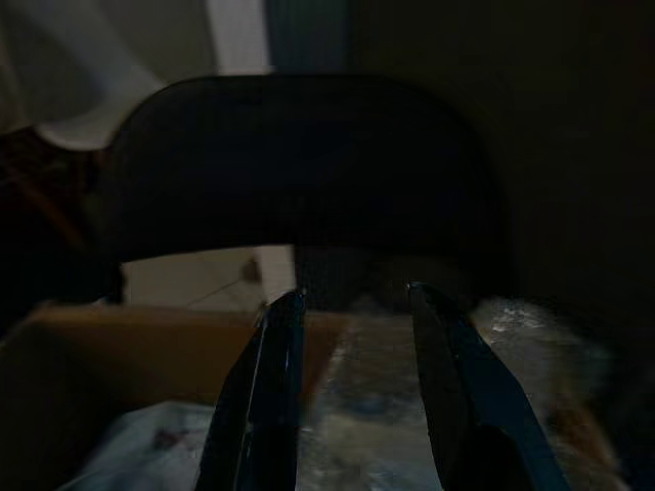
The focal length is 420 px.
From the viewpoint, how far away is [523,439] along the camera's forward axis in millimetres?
67

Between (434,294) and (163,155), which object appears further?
(163,155)

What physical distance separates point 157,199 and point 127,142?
61mm

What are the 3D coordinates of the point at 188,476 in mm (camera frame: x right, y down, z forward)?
(-120, 203, 358)

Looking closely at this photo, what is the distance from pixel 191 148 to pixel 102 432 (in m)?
0.293

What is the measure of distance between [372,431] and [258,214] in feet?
0.753

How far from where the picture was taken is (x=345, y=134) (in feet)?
1.296

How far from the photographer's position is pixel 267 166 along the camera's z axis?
404mm

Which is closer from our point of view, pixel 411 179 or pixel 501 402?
pixel 501 402

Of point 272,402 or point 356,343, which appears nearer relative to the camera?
point 272,402

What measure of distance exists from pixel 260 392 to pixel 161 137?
0.380m

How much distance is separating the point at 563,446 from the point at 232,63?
0.552 metres

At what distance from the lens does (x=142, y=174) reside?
16.00 inches

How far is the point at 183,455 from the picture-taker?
0.374 metres

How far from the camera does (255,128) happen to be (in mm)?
399

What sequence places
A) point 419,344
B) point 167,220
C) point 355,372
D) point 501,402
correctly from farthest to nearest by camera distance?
1. point 167,220
2. point 355,372
3. point 419,344
4. point 501,402

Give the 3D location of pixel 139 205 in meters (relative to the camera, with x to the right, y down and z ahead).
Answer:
(-0.187, -0.035, 0.415)

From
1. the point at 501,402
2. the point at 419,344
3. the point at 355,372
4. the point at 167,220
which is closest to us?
the point at 501,402

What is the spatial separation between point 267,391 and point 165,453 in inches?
14.88

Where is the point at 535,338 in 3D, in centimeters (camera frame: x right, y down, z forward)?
(13.6, 6.4, 27.2)

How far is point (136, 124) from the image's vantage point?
40.1 cm

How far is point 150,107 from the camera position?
0.400 m

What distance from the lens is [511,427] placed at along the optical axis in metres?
0.068
